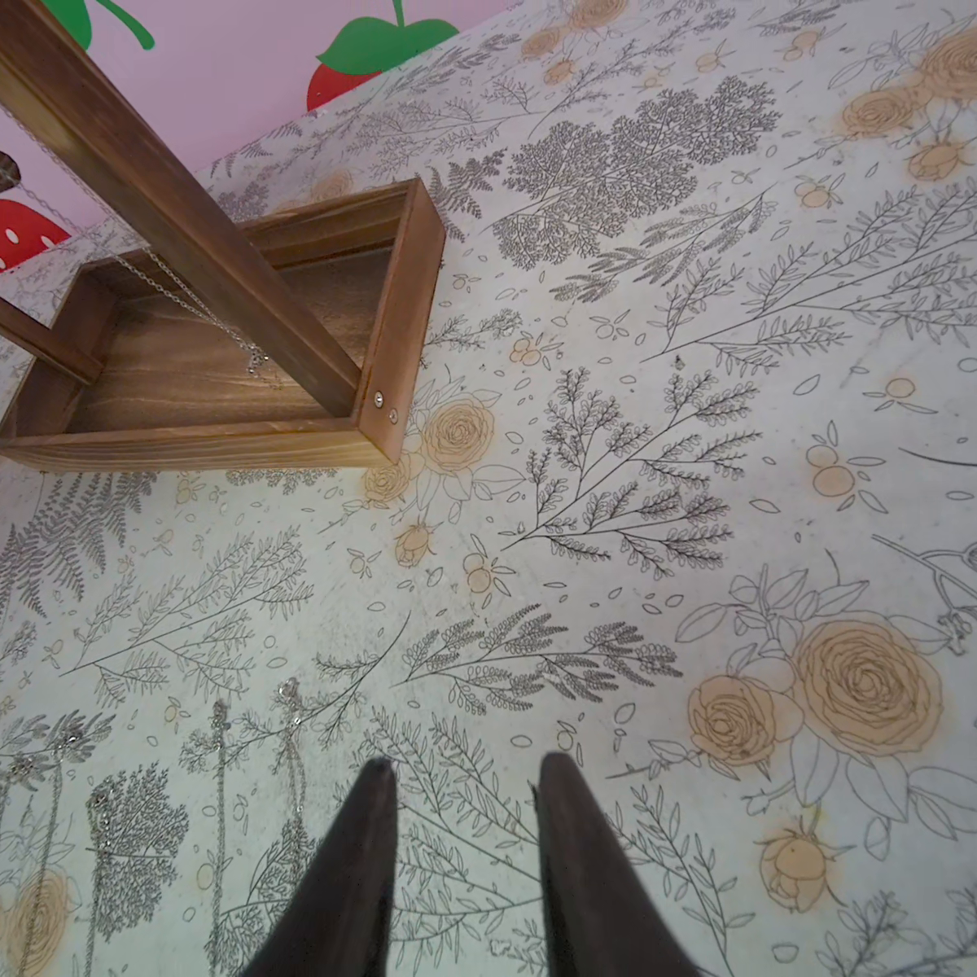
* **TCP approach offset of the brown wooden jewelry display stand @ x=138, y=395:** 27cm
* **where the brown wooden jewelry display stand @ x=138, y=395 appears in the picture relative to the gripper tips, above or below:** Above
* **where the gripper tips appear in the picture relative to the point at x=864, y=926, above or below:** Above
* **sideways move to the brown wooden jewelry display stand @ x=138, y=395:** Left 21cm
